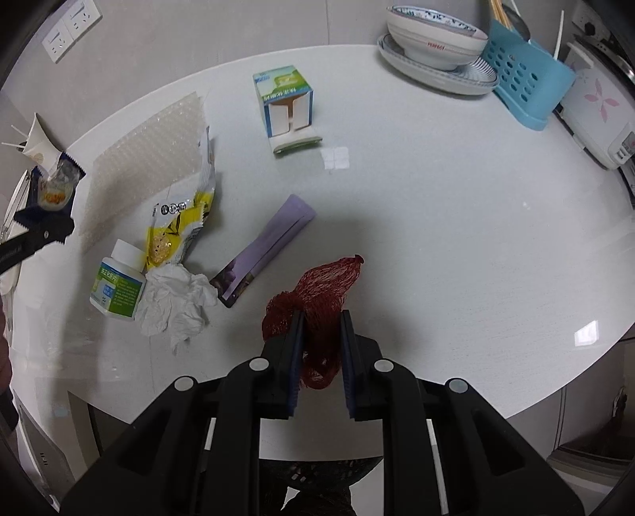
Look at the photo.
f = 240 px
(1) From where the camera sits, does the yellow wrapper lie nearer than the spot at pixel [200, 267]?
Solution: yes
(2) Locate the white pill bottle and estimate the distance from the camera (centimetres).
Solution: [117, 286], 14.9 centimeters
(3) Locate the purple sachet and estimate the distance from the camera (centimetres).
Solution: [266, 250], 18.4 centimeters
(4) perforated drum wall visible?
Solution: no
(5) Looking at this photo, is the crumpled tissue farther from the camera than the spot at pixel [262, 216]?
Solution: no
